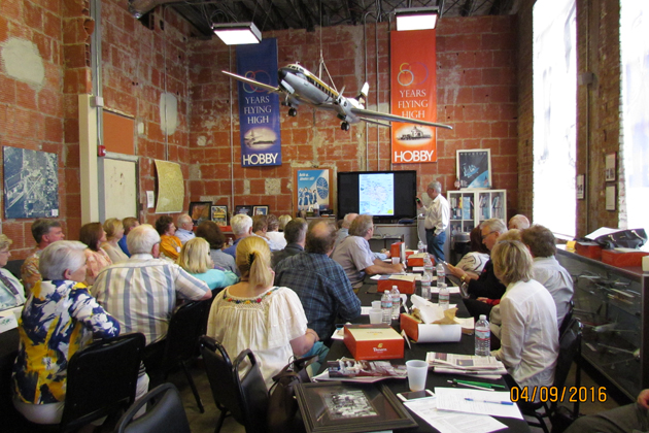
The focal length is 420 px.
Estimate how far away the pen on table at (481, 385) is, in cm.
171.9
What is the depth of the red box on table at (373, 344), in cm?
196.5
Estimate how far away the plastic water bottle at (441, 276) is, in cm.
350.3
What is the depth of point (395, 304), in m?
2.80
